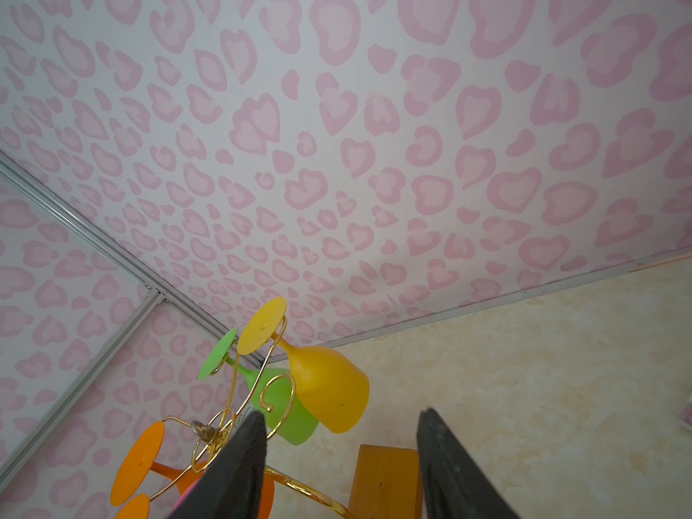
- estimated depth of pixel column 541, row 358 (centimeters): 45
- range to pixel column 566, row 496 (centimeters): 34
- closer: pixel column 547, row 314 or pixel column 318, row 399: pixel column 318, row 399
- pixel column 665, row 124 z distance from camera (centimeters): 36
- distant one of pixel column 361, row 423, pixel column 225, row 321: pixel column 225, row 321
